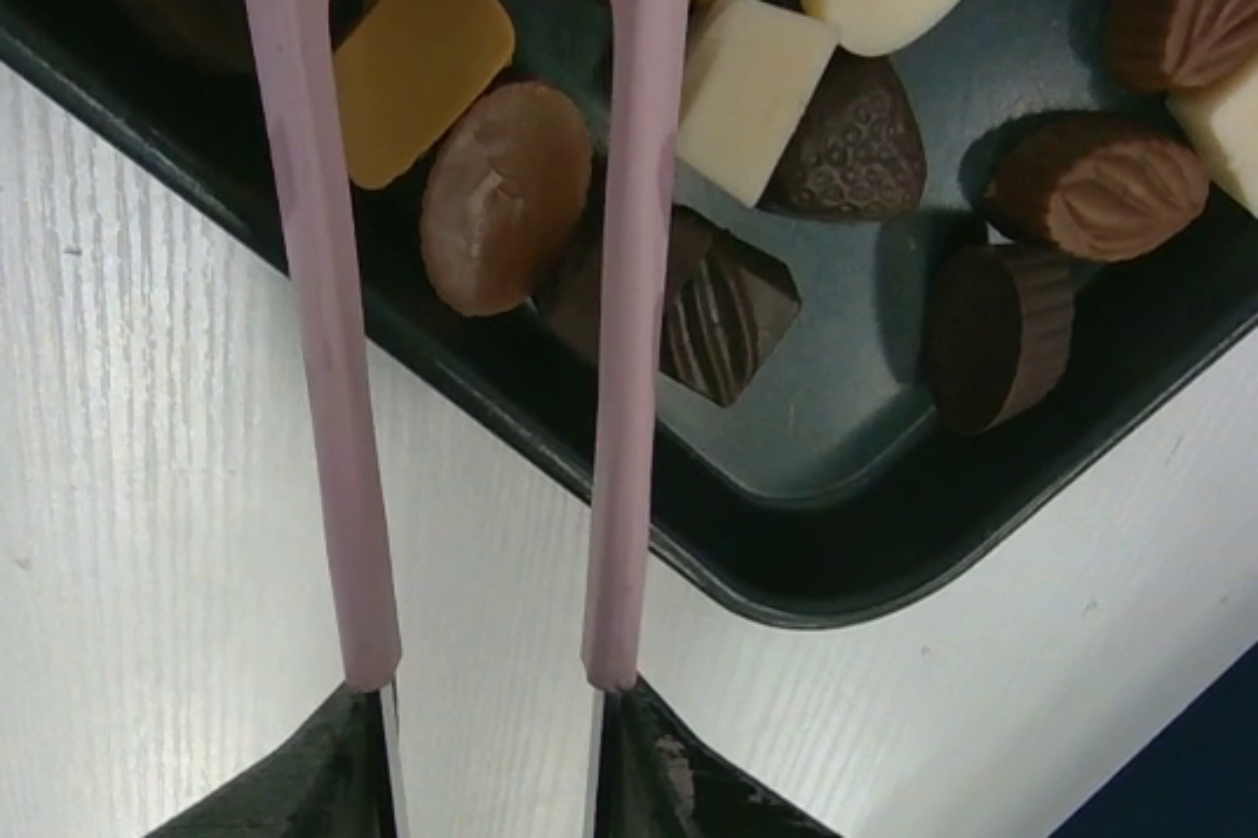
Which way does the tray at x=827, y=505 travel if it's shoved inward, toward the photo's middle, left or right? Left
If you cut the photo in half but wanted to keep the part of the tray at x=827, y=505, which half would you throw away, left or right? Left
